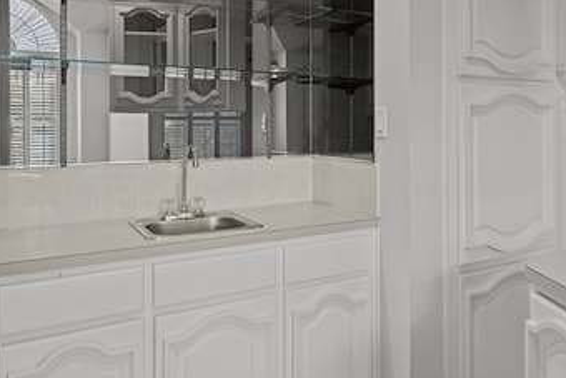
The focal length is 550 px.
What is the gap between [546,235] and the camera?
90.1 inches

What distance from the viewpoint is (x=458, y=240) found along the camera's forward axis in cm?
206

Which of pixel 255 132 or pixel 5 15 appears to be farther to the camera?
pixel 255 132

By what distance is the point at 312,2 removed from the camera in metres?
2.54

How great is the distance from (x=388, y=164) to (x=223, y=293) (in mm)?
754

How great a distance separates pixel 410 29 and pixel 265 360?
4.15ft

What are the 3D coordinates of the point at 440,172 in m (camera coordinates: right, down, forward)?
(0.59, -0.06, 2.00)

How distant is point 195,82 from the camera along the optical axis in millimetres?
2466

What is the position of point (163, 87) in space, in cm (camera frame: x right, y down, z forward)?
(-49, -44, 240)

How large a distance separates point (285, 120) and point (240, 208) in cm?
46

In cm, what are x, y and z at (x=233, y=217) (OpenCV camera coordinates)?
(-19, 11, 234)

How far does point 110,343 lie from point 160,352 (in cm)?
15

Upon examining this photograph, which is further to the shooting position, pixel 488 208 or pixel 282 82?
pixel 282 82

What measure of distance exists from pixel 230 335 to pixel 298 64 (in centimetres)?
128

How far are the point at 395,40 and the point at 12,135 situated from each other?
4.71 ft

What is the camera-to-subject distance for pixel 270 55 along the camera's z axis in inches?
101

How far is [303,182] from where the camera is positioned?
264 centimetres

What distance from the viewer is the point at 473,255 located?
2.10 meters

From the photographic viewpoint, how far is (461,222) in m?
2.06

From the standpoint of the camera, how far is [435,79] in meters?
1.95
